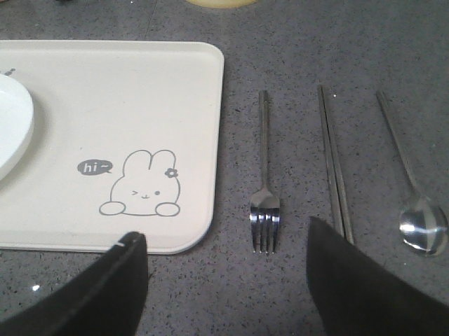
Question: How much does the wrist need to advance for the fingertips to be even with the fork at (264, 190) (cm)? Tell me briefly.
Answer: 17.2 cm forward.

Question: How close are the fingertips to the spoon at (421, 224), distance-wise (cm)? Tell me briefly.
Answer: Estimated at 22.1 cm.

Question: 10 cm forward along the gripper axis — would that still leave it short of the long straight knife at (333, 169)? (Y/N)
Answer: Y

